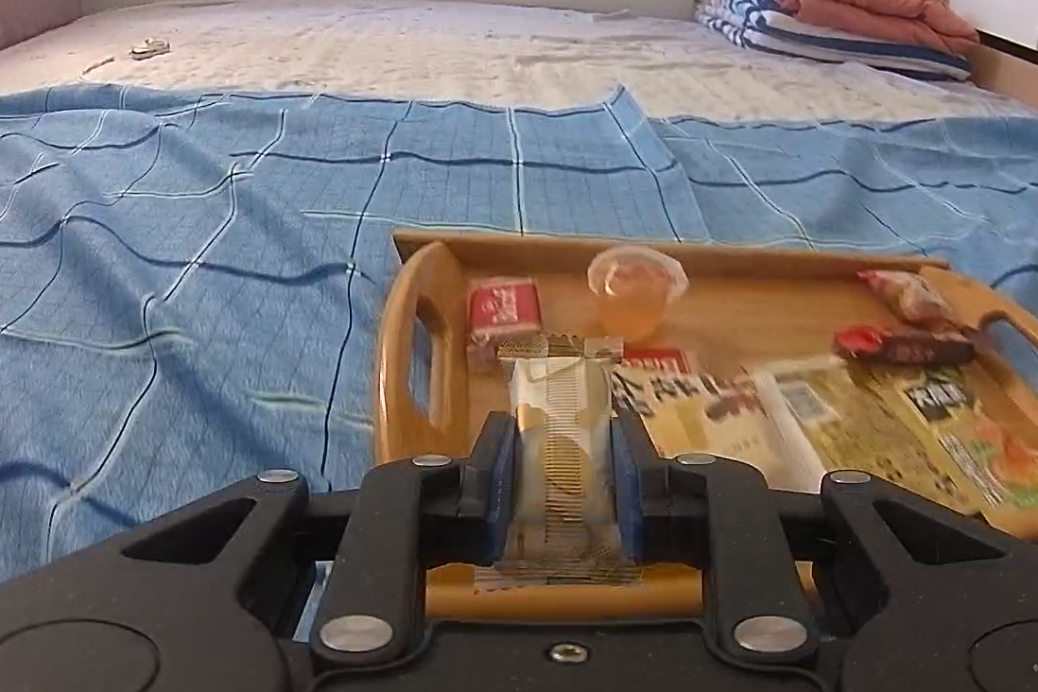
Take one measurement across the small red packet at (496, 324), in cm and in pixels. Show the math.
Actual size ≈ 3.6 cm
Opposite edges: (469, 324), (543, 324)
Apparent size = 543 − 469 = 74 px
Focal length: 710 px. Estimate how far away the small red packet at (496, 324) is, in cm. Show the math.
Depth = focal length × actual size / apparent size = 710 × 3.6 / 74 = 34.5 cm
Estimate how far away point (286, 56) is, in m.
0.92
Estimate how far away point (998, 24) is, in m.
1.31
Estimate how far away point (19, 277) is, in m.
0.34
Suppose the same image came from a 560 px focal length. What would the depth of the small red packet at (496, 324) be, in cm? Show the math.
Depth = focal length × actual size / apparent size = 560 × 3.6 / 74 = 27.2 cm
